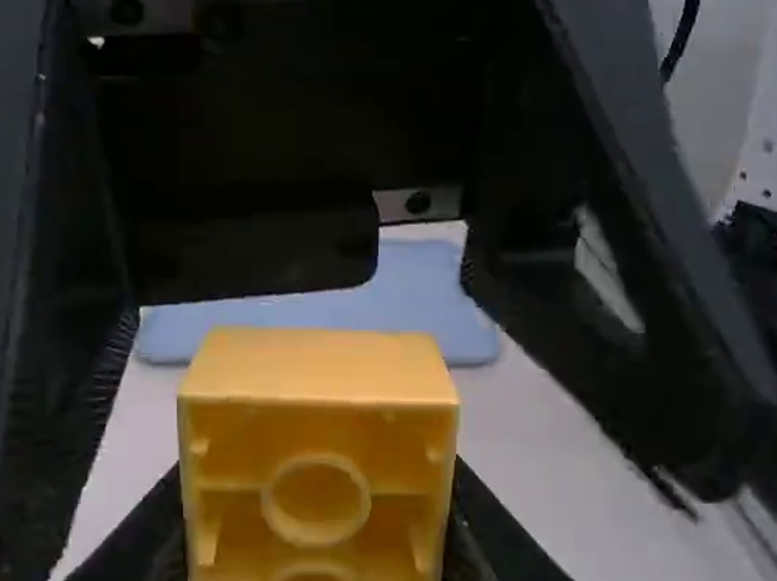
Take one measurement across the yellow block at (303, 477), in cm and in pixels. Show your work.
True span ≈ 3.3 cm
Edge pixels: (180, 477), (453, 477)
Apparent span = 453 - 180 = 273 px
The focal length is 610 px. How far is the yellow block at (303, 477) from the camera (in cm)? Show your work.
Depth = focal length · true span / apparent span = 610 · 3.3 / 273 = 7.4 cm
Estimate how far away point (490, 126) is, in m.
0.111
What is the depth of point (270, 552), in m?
0.077
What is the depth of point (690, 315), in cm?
6.2
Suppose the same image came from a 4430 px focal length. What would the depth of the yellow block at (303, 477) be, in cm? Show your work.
Depth = focal length · true span / apparent span = 4430 · 3.3 / 273 = 53.5 cm
